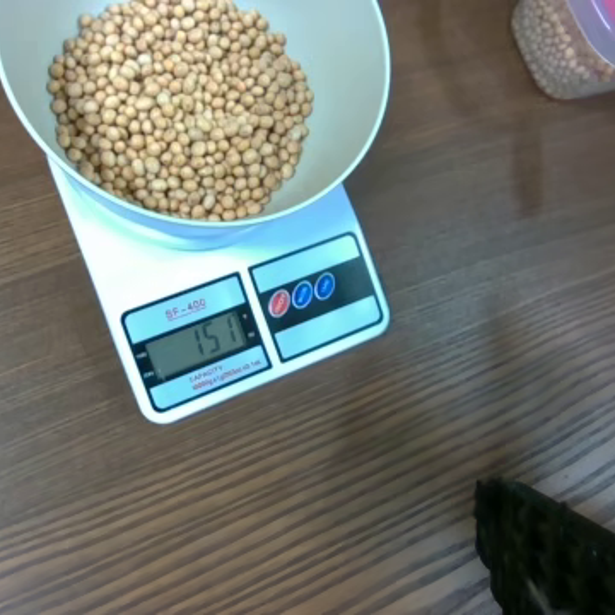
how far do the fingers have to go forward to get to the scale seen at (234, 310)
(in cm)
Approx. 19.9 centimetres.

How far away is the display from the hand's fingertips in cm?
Approx. 20.2 centimetres.

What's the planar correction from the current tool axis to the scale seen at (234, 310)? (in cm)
0.1 centimetres right and 6.1 centimetres down.

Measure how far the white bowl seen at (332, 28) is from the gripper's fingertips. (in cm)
Approx. 25.5 centimetres.

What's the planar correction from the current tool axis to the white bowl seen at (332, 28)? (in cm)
4.9 centimetres right and 7.7 centimetres up.

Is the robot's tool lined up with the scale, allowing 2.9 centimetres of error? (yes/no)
No.

